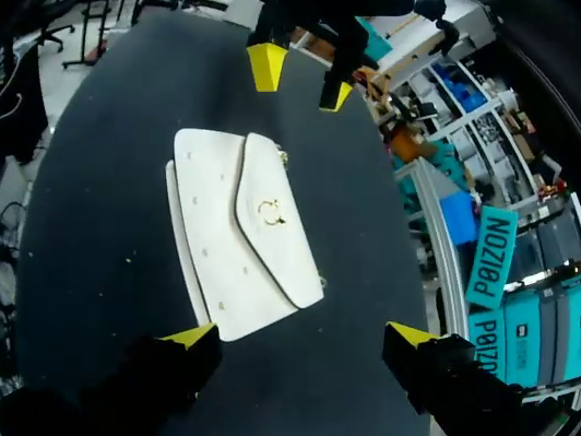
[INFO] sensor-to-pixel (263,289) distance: 7.7 inches
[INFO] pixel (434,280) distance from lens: 44.6 inches
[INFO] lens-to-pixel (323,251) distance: 12.7 inches
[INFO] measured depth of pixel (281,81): 17.1 inches
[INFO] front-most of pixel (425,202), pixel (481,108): pixel (425,202)
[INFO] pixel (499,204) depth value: 66.7 inches
